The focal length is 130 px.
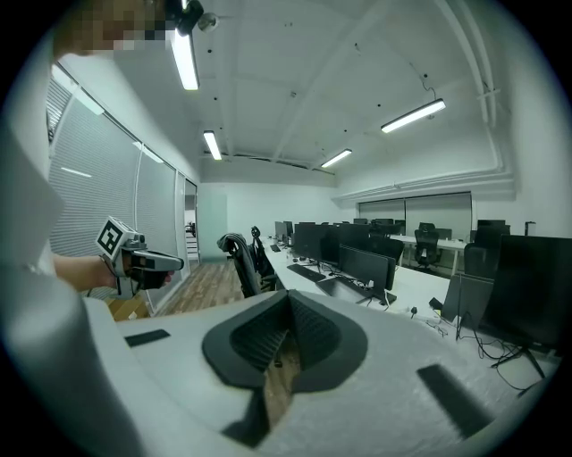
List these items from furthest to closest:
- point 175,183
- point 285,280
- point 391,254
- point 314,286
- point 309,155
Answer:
point 309,155
point 175,183
point 391,254
point 285,280
point 314,286

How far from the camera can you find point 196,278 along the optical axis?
264.2 centimetres

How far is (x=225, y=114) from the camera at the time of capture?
223.7 cm

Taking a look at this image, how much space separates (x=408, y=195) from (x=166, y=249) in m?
5.563

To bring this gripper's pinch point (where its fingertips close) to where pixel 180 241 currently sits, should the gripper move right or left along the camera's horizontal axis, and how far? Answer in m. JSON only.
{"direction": "left", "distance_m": 2.343}

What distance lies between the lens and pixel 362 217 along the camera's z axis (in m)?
4.556

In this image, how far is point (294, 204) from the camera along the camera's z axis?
15.926ft

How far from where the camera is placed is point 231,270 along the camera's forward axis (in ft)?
10.657

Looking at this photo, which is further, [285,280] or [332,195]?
[332,195]

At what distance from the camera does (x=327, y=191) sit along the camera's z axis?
5.320 m

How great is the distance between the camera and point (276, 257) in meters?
1.843

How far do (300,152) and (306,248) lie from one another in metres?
3.870

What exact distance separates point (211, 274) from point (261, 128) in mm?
3948

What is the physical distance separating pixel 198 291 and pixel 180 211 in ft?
5.820

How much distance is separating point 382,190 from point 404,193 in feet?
1.977

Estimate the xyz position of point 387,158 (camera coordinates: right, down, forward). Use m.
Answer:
(2.807, -1.809, 3.008)

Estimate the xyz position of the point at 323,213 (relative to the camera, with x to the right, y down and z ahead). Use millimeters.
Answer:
(1444, -380, 5185)

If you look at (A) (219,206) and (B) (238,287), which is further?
(A) (219,206)

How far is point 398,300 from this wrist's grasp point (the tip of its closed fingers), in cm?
100.2

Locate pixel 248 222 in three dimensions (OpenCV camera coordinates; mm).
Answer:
(-1268, -22, 4336)

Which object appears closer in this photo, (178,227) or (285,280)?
(285,280)

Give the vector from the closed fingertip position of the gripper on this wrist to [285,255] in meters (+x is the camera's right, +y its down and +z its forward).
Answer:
(-0.006, 0.421, 1.823)

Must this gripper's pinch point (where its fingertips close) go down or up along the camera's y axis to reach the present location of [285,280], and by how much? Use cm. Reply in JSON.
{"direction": "down", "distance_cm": 45.1}

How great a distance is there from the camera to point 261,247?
7.355 feet

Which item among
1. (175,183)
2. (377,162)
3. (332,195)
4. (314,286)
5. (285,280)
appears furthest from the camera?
(332,195)

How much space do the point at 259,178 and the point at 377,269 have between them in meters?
4.446

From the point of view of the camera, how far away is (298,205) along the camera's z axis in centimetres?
490.6
